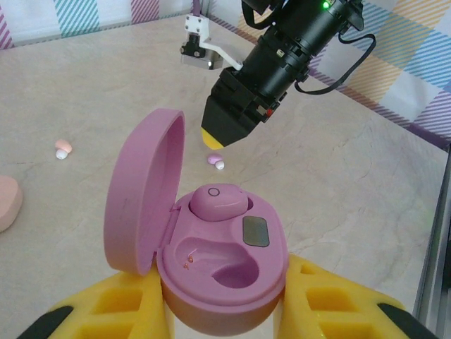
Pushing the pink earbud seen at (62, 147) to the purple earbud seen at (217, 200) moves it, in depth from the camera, closer
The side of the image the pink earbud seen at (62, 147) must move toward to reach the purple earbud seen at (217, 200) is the right.
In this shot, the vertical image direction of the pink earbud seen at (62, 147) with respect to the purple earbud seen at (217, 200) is up.
